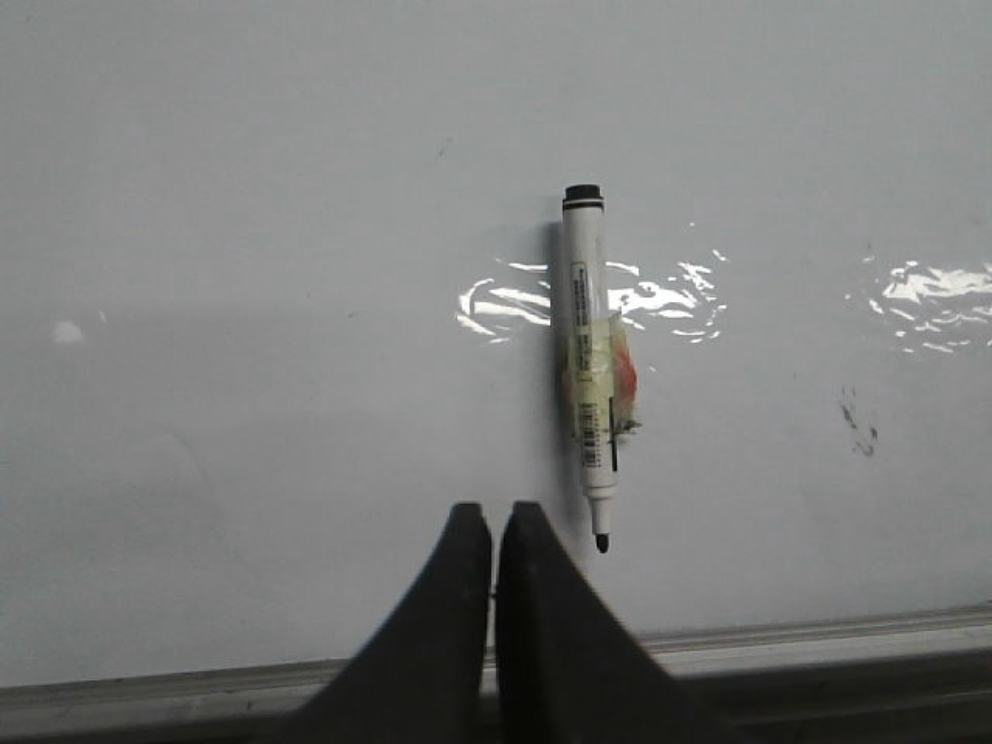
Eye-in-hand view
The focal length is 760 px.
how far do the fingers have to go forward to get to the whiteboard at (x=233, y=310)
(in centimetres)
About 17.5 cm.
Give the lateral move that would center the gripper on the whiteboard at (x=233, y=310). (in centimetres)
9.5 cm left.
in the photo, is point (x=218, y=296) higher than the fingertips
Yes.
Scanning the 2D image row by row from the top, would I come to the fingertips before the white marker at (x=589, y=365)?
No.
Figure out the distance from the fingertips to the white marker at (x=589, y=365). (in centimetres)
About 16.7 cm.
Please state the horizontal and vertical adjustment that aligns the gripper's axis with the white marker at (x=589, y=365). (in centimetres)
3.6 cm right, then 3.4 cm down.
